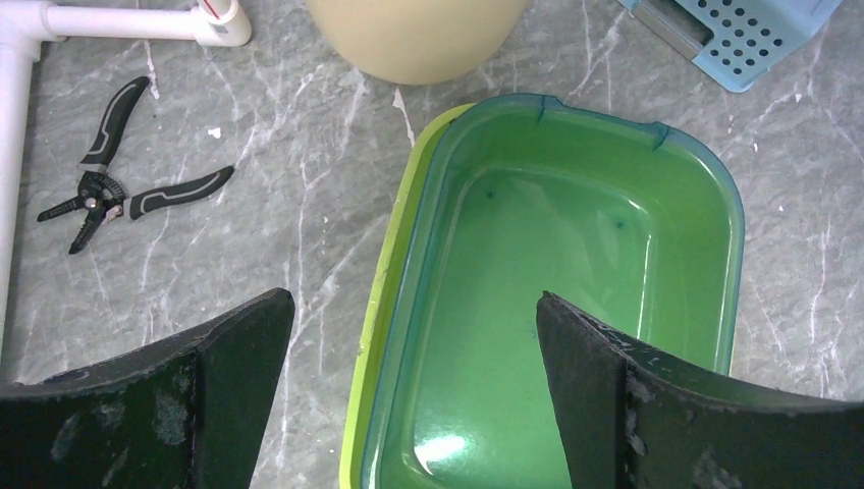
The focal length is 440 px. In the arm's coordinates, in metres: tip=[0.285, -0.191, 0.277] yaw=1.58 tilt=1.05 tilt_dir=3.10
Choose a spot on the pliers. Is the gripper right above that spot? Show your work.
Pliers: at (100, 198)
Spot straight below the gripper: (403, 308)
Gap right in the image ≈ -0.278 m
Gap up in the image ≈ 0.100 m
Image right, in the arm's axes = (cos(yaw), sin(yaw)) = (cos(1.58), sin(1.58)) = (-0.009, 1.000)
Image up, in the arm's axes = (-sin(yaw), cos(yaw)) = (-1.000, -0.009)
Move = gap right * image right + gap up * image up = -0.278 * (-0.009, 1.000) + 0.100 * (-1.000, -0.009) = (-0.097, -0.279) m
Goal = tip + move = (0.285, -0.191) + (-0.097, -0.279) = (0.188, -0.470) m
Length of the move = sqrt((-0.097)^2 + (-0.279)^2) = 0.295 m
Lined up (within 0.02 m)? 0.295 >= 0.02, so no
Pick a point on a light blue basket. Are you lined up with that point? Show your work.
Light blue basket: at (760, 28)
Spot straight below the gripper: (403, 308)
Gap right in the image ≈ 0.299 m
Gap up in the image ≈ 0.238 m
Image right, in the arm's axes = (cos(yaw), sin(yaw)) = (cos(1.58), sin(1.58)) = (-0.009, 1.000)
Image up, in the arm's axes = (-sin(yaw), cos(yaw)) = (-1.000, -0.009)
Move = gap right * image right + gap up * image up = 0.299 * (-0.009, 1.000) + 0.238 * (-1.000, -0.009) = (-0.241, 0.297) m
Goal = tip + move = (0.285, -0.191) + (-0.241, 0.297) = (0.044, 0.106) m
Length of the move = sqrt((-0.241)^2 + 0.297^2) = 0.382 m
Lined up (within 0.02 m)? 0.382 >= 0.02, so no
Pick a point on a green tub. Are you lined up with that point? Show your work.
Green tub: at (574, 203)
Spot straight below the gripper: (403, 308)
Gap right in the image ≈ 0.163 m
Gap up in the image ≈ 0.104 m
Image right, in the arm's axes = (cos(yaw), sin(yaw)) = (cos(1.58), sin(1.58)) = (-0.009, 1.000)
Image up, in the arm's axes = (-sin(yaw), cos(yaw)) = (-1.000, -0.009)
Move = gap right * image right + gap up * image up = 0.163 * (-0.009, 1.000) + 0.104 * (-1.000, -0.009) = (-0.105, 0.162) m
Goal = tip + move = (0.285, -0.191) + (-0.105, 0.162) = (0.180, -0.029) m
Length of the move = sqrt((-0.105)^2 + 0.162^2) = 0.193 m
Lined up (within 0.02 m)? 0.193 >= 0.02, so no
